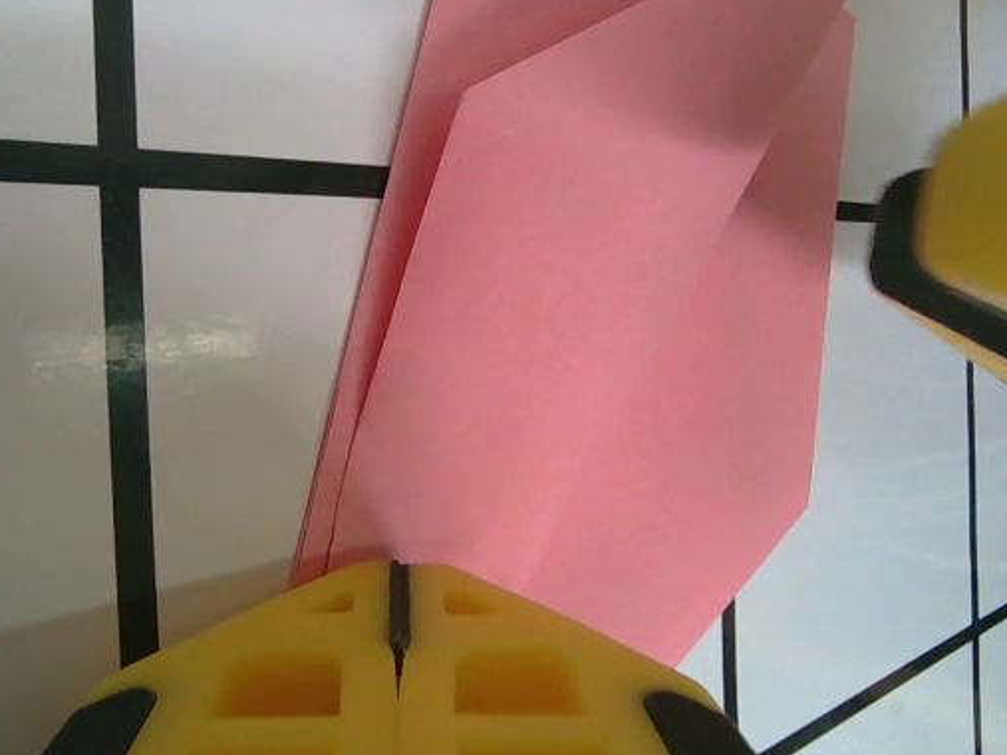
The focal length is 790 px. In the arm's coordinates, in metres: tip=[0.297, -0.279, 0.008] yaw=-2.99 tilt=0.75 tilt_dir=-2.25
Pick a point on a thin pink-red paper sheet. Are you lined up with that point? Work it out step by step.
Thin pink-red paper sheet: pixel (575, 416)
Where the gripper would land if it went straight down: (386, 596)
Gap right in the picture ≈ 0.032 m
Gap up in the picture ≈ 0.020 m
Picture right, in the arm's axes = (cos(yaw), sin(yaw)) = (cos(-2.99), sin(-2.99)) = (-0.989, -0.151)
Picture up, in the arm's axes = (-sin(yaw), cos(yaw)) = (0.151, -0.989)
Move = gap right * picture right + gap up * picture up = 0.032 * (-0.989, -0.151) + 0.020 * (0.151, -0.989) = (-0.029, -0.025) m
Target = tip + move = (0.297, -0.279) + (-0.029, -0.025) = (0.268, -0.304) m
Length of the move = sqrt((-0.029)^2 + (-0.025)^2) = 0.038 m
Lined up (within 0.02 m)? 0.038 >= 0.02, so no
